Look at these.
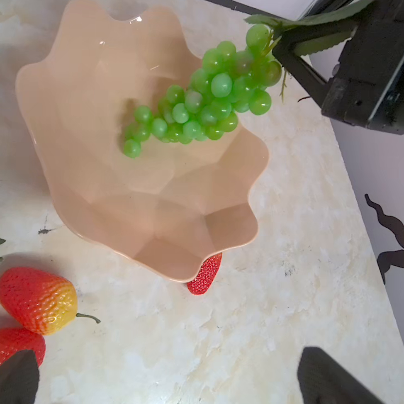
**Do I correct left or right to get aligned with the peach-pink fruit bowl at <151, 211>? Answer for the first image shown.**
Left.

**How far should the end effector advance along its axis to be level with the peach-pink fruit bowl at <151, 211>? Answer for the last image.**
19.4 centimeters.

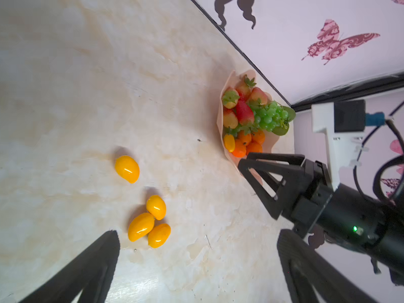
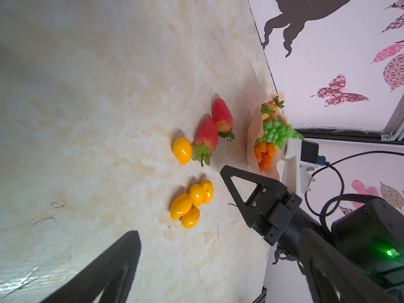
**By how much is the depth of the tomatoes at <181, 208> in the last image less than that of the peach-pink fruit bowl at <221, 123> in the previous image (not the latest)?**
8.8 centimeters.

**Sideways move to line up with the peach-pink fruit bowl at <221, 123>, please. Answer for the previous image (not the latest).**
Right by 5.1 centimeters.

